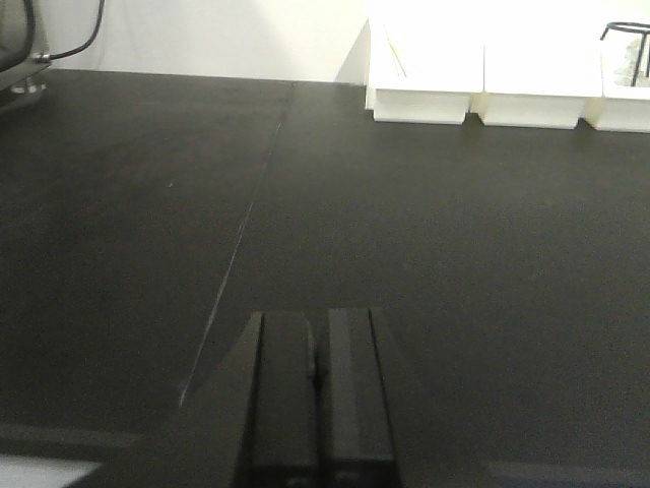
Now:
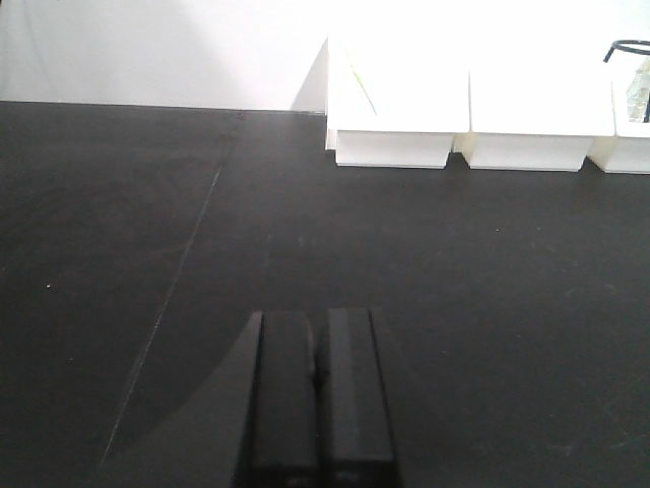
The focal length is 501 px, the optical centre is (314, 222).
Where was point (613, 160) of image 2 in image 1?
[603, 119]
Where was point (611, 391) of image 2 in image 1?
[567, 252]
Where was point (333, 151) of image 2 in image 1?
[371, 110]
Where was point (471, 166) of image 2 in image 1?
[485, 123]
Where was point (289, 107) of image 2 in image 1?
[333, 79]
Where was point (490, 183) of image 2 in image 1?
[498, 134]
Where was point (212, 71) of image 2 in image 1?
[271, 48]
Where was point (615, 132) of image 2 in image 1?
[603, 93]
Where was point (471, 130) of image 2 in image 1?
[484, 90]
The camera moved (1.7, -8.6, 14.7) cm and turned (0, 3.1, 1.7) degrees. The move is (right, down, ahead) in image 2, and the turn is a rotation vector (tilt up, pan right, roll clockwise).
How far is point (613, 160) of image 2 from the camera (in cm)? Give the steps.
In image 1: (603, 119)
Lens distortion: small
Corrected for the turn = (603, 119) rotated by (0, -3.1, -1.7) degrees = (565, 114)
Parallax in x = 565 - 613 = -48 px
Pixels from centre = 565 - 314 = 251 px
Depth = (focal length * move right - pixels from centre * move ahead) / parallax = (501 * 1.7 - 251 * 14.7) / (-48) = (851.7 - 3689.7) / (-48) = -2838 / (-48) = 59.1 cm
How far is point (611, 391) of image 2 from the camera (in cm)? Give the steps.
In image 1: (567, 252)
Lens distortion: small
Corrected for the turn = (567, 252) rotated by (0, -3.1, -1.7) degrees = (535, 244)
Parallax in y = 244 - 391 = -147 px
Pixels from centre = 244 - 222 = 22 px
Depth = (focal length * move down - pixels from centre * move ahead) / parallax = (501 * (-8.6) - 22 * 14.7) / (-147) = (-4308.6 - 323.4) / (-147) = -4632 / (-147) = 31.5 cm
